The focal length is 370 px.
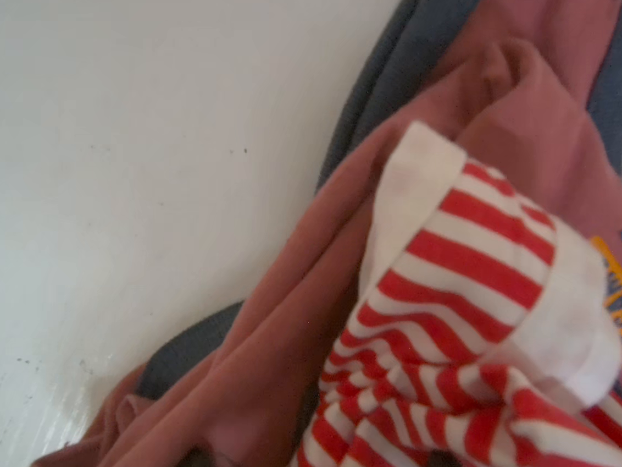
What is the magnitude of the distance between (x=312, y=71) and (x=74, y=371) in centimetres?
12.3

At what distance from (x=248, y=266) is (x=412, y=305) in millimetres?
66

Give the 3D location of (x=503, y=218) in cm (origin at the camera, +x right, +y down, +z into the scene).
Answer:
(3.9, -0.3, 7.3)

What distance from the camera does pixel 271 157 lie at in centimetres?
12.3

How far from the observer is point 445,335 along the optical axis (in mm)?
76

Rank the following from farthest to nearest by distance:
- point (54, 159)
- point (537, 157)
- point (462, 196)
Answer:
point (54, 159) → point (537, 157) → point (462, 196)

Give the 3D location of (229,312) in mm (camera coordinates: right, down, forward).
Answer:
(-27, 25, 121)

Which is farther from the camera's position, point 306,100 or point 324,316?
point 306,100

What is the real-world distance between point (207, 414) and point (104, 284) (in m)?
0.06

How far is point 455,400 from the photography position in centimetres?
7.6

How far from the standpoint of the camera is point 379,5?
121 millimetres

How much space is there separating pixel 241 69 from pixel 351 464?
0.11 meters

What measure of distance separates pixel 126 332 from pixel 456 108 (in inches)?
4.84

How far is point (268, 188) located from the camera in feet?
0.41

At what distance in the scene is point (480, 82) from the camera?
104 mm

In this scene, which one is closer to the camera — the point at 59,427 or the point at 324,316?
the point at 324,316

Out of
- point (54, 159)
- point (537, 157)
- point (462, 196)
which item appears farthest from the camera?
point (54, 159)

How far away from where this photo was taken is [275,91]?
0.12 meters

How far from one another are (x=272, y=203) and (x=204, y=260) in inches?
1.14

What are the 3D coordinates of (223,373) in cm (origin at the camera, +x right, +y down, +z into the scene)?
(-2.0, 3.1, 8.5)

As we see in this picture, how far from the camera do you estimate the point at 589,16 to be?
4.29 inches

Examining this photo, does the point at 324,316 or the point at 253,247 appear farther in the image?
the point at 253,247

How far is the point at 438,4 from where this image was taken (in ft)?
0.35
